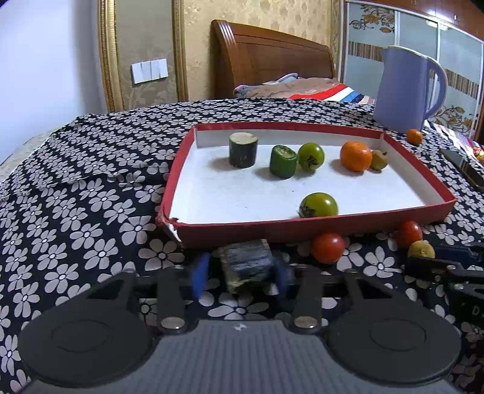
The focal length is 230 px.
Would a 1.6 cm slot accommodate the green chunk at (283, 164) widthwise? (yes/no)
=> no
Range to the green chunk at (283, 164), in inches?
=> roughly 9.7 in
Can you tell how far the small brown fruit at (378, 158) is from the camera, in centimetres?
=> roughly 26.5 cm
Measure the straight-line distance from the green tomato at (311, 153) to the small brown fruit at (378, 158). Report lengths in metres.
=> roughly 0.109 m
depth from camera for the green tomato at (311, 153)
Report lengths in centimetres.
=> roughly 24.9 cm
